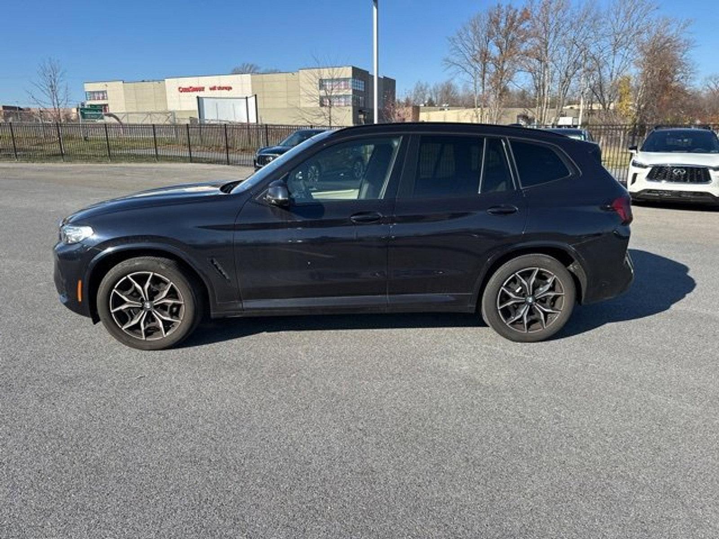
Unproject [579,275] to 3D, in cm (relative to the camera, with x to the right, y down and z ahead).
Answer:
(185, 5, 392)

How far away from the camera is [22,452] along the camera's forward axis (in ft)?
8.27

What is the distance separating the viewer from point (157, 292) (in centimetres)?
369

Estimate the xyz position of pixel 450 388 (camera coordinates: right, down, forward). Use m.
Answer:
(0.63, 0.82, 3.20)

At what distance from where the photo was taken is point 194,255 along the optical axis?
11.6 ft

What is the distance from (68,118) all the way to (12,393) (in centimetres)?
6657

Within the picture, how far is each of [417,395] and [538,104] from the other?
1446 inches

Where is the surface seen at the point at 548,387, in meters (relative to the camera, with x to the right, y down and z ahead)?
(1.31, 0.82, 3.21)

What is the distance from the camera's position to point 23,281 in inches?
213

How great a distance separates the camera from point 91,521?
2.08m

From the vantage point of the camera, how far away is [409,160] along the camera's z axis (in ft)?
12.1

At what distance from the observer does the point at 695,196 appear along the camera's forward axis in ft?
31.2

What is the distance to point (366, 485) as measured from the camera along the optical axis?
2330 millimetres

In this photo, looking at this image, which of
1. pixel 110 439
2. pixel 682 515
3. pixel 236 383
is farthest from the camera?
pixel 236 383

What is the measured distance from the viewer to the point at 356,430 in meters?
2.75

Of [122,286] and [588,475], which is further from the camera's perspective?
[122,286]

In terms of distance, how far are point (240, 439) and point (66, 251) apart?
7.04 feet

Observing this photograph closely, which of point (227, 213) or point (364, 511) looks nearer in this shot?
point (364, 511)

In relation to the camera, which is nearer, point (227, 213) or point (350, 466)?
point (350, 466)

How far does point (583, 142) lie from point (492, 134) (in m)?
0.81

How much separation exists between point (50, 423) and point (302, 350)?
1709 millimetres

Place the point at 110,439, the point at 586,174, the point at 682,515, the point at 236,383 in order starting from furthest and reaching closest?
the point at 586,174 → the point at 236,383 → the point at 110,439 → the point at 682,515

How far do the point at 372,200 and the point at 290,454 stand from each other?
1.96 m
